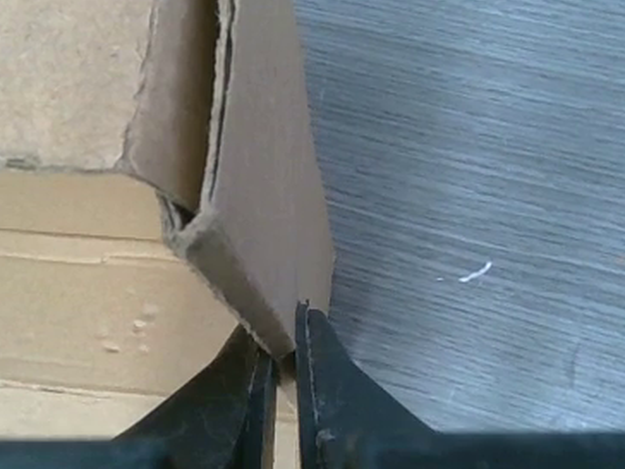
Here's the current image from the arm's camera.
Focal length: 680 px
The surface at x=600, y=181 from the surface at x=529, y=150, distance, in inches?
1.0 in
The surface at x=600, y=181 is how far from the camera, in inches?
9.2 in
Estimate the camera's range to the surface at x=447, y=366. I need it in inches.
9.3 in
